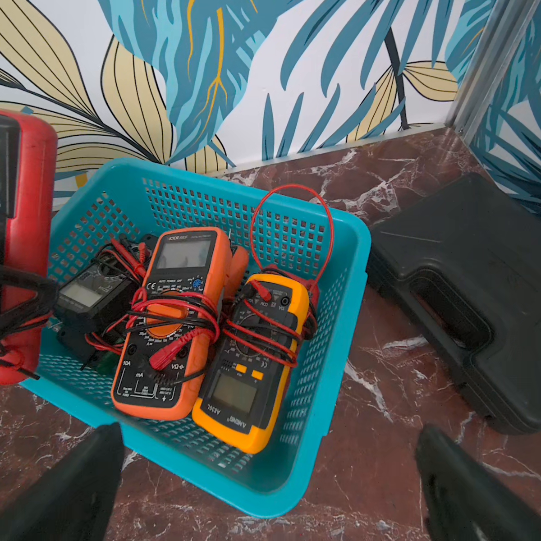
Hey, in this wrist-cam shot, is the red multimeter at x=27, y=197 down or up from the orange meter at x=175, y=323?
up
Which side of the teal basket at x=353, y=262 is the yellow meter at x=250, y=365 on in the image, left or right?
left
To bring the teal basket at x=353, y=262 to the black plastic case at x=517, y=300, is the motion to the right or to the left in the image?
right
